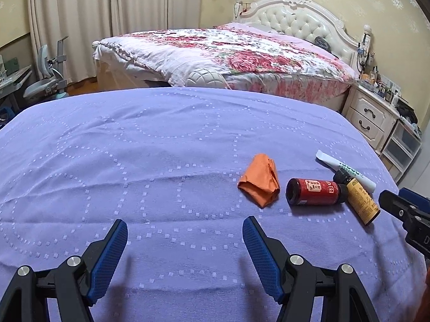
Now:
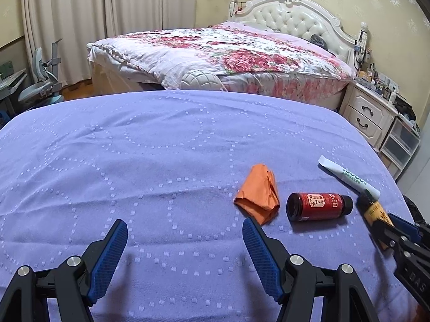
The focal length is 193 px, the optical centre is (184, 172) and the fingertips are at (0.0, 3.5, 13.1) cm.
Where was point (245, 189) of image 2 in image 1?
[248, 174]
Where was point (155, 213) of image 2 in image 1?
[165, 194]
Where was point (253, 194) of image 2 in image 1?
[256, 178]
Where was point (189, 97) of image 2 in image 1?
[195, 93]
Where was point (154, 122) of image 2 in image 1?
[162, 116]
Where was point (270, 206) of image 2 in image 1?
[271, 190]
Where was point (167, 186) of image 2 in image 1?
[176, 171]
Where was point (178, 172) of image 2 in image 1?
[186, 159]
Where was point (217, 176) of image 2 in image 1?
[222, 163]
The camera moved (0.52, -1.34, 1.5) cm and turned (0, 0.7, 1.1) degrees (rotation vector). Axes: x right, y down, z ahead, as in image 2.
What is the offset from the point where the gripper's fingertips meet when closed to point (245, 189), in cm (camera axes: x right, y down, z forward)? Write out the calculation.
In image 1: (248, 174)
Lens distortion: small
With the camera's turn undone = (248, 174) rotated by (0, -0.7, -1.1) degrees = (245, 173)
Disparity in y = 173 − 189 = -16 px
Pixels from centre = 173 − 172 = 1 px
Depth = (focal length × move down − pixels from centre × move ahead) / disparity = (193 × (-1.34) − 1 × 1.5) / (-16) = (-258.62 − 1.5) / (-16) = -260.12 / (-16) = 16.3 cm
Right of the camera ≈ 5.3 cm
Down from the camera ≈ 1.5 cm
From the fingertips = (right, down, depth) − fingertips = (5.3, 1.5, 16.3) − (0.0, 3.5, 13.1) = (5.3, -2.0, 3.2) cm
Between the fingers? no
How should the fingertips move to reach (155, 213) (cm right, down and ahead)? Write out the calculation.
In image 1: (165, 194)
Lens distortion: small
With the camera's turn undone = (165, 194) rotated by (0, -0.7, -1.1) degrees = (163, 194)
Disparity in y = 194 − 213 = -19 px
Pixels from centre = 194 − 172 = 22 px
Depth = (focal length × move down − pixels from centre × move ahead) / disparity = (193 × (-1.34) − 22 × 1.5) / (-19) = (-258.62 − 33) / (-19) = -291.62 / (-19) = 15.3 cm
Right of the camera = (x − centre x) × depth / focal length = (155 − 184) × 15.3 / 193 = -2.3 cm
Down from the camera = (y − centre y) × depth / focal length = (213 − 172) × 15.3 / 193 = 3.3 cm
From the fingertips = (right, down, depth) − fingertips = (-2.3, 3.3, 15.3) − (0.0, 3.5, 13.1) = (-2.3, -0.2, 2.2) cm
Between the fingers? no
